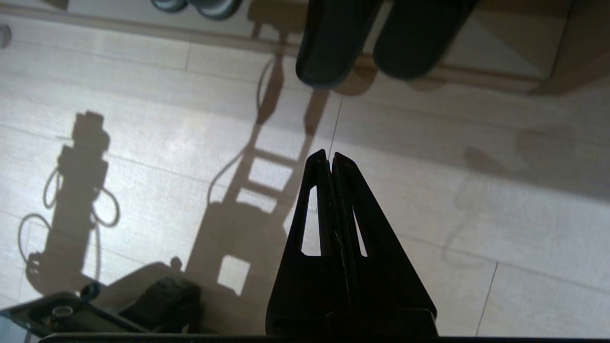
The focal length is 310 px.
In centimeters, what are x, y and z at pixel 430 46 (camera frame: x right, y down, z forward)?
(14.9, -15.3, 36.8)

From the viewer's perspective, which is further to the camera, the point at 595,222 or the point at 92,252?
the point at 92,252

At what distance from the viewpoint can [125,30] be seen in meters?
0.601

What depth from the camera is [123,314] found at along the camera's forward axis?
0.470 metres

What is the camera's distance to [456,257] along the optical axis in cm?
46.6

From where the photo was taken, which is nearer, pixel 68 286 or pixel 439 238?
pixel 439 238

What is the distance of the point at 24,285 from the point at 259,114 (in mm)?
696

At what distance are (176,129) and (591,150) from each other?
66.6 centimetres

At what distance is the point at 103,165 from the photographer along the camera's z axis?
0.635 meters

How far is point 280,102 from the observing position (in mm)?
531

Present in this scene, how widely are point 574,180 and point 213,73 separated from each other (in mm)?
596

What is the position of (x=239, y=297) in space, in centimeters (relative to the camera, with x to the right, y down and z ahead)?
(-12.4, 22.9, 56.2)

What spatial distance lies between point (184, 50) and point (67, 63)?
29.4cm

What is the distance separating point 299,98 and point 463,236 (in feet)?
1.117

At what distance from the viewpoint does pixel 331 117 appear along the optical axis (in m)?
0.509

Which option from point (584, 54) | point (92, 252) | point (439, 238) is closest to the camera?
point (584, 54)

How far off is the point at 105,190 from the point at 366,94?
0.560 meters

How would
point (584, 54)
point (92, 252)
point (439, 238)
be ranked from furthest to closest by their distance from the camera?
point (92, 252)
point (439, 238)
point (584, 54)

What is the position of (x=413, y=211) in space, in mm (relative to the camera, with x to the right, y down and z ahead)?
(167, 60, 480)

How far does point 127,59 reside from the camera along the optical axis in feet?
2.005

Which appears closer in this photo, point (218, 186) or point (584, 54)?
point (584, 54)

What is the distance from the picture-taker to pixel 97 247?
0.644 meters

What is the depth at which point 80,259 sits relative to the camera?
2.155 ft
